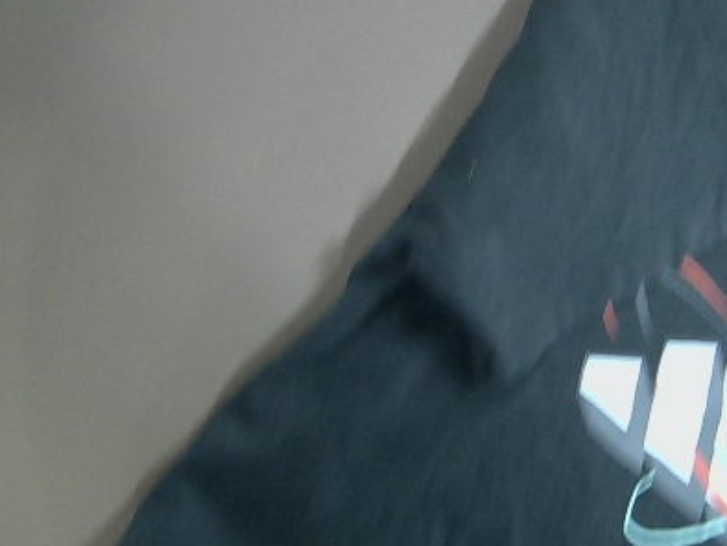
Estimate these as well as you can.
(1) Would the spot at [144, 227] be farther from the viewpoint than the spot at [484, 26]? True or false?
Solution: false
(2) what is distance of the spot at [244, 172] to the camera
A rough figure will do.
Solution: 14 inches
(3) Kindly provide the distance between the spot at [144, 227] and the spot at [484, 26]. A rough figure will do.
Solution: 7 inches
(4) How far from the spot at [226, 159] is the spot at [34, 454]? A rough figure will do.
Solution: 5 inches
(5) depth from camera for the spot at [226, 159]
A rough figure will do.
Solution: 14 inches
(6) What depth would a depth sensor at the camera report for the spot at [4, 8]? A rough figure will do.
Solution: 13 inches
